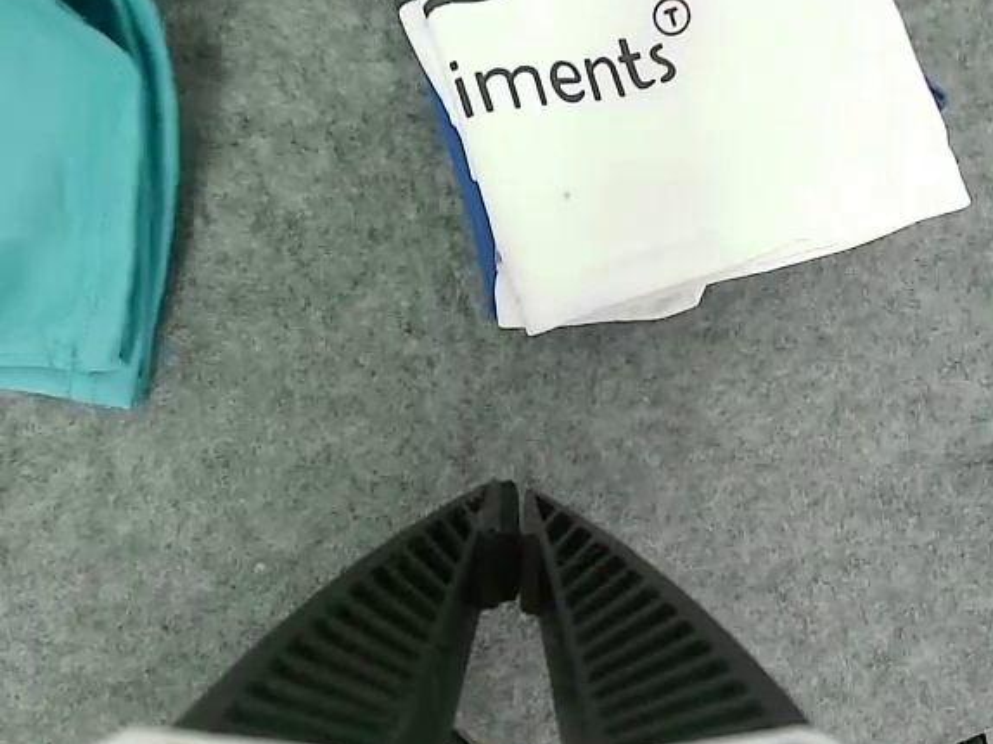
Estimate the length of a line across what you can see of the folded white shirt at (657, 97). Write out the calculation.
Physical size: about 14.7 cm
Edge pixels: (454, 163), (902, 19)
Size in pixels = sqrt((902 - 454)^2 + (163 - 19)^2) = 471 px
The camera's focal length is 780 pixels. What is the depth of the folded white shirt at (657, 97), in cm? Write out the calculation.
Depth = focal length * physical size / size in pixels = 780 * 14.7 / 471 = 24.3 cm
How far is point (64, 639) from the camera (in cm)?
24.1
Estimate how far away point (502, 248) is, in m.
0.228
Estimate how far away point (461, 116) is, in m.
0.227
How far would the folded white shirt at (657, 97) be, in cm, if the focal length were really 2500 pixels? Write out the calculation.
Depth = focal length * physical size / size in pixels = 2500 * 14.7 / 471 = 78.0 cm
